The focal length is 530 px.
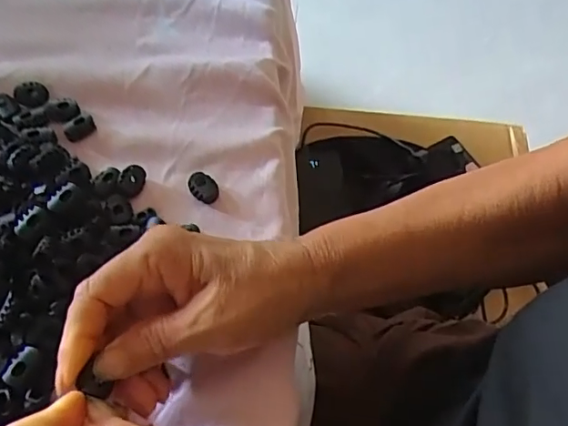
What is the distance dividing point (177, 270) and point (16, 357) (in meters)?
0.110

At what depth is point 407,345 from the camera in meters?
0.421

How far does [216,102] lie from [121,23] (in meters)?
0.116

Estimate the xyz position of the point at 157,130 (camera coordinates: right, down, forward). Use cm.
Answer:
(-9.1, -5.9, 38.4)

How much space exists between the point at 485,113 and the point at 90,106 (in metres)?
1.761

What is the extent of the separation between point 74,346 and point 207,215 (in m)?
0.133

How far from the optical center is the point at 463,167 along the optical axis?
62.0 cm

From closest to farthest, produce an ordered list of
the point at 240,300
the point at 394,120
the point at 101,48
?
the point at 240,300 → the point at 101,48 → the point at 394,120

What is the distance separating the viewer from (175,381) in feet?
0.983

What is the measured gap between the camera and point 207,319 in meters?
0.251

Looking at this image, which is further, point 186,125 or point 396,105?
point 396,105

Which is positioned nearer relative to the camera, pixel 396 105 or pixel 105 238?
pixel 105 238

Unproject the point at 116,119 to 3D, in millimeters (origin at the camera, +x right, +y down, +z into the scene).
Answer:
(-121, -67, 385)

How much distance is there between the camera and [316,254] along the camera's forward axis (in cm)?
28.7

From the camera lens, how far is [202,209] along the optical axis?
0.356m

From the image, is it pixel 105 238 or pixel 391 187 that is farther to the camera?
pixel 391 187

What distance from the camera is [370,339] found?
0.443 metres

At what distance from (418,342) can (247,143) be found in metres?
0.204

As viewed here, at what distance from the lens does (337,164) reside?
0.637m

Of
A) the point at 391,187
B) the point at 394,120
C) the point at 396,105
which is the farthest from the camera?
the point at 396,105

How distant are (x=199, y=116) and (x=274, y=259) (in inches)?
6.30

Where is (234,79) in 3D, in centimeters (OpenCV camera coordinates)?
(-3.7, -9.9, 39.5)

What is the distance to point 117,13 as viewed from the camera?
0.432 metres
